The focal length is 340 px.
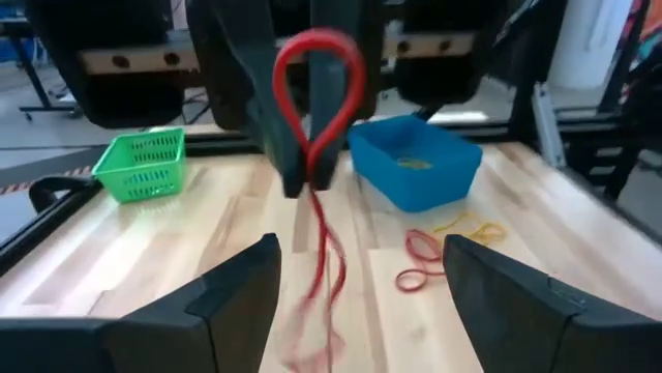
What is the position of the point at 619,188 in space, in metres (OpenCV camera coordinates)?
(0.570, -0.003, 0.662)

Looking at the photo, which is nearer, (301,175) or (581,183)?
(301,175)

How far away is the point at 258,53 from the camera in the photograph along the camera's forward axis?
111 millimetres

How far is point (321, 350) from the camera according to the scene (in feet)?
0.896

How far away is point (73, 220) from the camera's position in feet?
1.484

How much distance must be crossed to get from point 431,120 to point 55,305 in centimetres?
65.5

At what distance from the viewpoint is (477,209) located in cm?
43.8

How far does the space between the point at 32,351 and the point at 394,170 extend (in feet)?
1.336

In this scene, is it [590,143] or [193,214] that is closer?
[193,214]

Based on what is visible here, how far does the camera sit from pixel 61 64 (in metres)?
0.127

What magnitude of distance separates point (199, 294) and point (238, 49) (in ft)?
0.265

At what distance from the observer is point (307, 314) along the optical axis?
0.305 m

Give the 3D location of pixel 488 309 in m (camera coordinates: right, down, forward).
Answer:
(0.038, 0.029, 0.081)

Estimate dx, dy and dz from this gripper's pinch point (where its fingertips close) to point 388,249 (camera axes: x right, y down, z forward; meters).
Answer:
(0.051, 0.048, 0.268)

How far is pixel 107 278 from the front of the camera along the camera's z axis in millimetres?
354

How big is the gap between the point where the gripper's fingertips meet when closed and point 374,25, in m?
0.083

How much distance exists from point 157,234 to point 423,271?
1.059 feet

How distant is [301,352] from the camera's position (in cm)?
27.3

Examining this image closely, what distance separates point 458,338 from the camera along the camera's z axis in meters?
0.277

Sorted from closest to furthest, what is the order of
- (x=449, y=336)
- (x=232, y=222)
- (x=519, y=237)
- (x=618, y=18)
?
(x=449, y=336), (x=519, y=237), (x=232, y=222), (x=618, y=18)

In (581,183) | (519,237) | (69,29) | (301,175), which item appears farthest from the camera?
(581,183)

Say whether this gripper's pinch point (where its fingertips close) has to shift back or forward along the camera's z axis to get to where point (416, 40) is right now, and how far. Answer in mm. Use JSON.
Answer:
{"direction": "forward", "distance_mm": 40}

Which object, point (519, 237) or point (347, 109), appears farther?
point (519, 237)

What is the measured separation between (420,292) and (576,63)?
13.668ft

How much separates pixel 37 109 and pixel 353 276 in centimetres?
480.6

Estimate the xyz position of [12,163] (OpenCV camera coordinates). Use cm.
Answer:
(-260.0, -21.4, 268.8)

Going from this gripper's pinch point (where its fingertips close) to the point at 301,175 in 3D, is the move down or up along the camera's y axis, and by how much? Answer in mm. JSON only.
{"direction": "up", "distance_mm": 23}
